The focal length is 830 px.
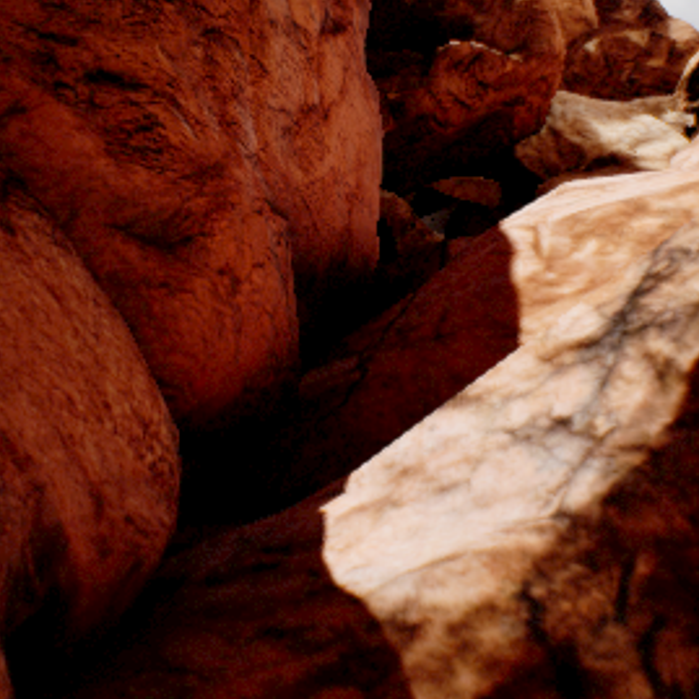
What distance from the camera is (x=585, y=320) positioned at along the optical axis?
9.28 m

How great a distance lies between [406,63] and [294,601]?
29873 mm

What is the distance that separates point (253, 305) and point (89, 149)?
3.39m

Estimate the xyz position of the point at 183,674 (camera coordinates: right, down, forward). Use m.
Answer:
(-1.39, 2.56, 7.45)

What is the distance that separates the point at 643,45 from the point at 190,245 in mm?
47569

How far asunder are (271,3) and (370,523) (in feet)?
35.8

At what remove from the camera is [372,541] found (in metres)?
8.78

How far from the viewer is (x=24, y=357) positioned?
778 centimetres

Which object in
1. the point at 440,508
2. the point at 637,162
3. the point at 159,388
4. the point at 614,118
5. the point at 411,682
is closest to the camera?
the point at 411,682

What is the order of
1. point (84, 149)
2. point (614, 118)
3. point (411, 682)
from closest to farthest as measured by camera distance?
point (411, 682) < point (84, 149) < point (614, 118)

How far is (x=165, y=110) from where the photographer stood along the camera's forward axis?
11111mm

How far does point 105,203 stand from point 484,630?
245 inches

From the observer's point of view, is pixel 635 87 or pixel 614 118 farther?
pixel 635 87

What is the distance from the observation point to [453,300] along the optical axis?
14.5 m

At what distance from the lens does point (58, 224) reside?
9.61 meters

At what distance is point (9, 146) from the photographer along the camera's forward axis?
9366 millimetres

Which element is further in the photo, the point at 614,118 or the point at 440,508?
the point at 614,118

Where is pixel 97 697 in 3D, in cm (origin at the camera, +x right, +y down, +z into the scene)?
(-210, 277, 750)

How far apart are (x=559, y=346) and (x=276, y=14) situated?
9.88 meters

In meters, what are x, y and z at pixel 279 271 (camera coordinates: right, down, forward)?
(-1.16, -1.36, 13.46)

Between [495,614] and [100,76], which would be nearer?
[495,614]

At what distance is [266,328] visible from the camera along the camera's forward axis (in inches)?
500

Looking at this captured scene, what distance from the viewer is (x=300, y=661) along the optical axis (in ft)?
24.4
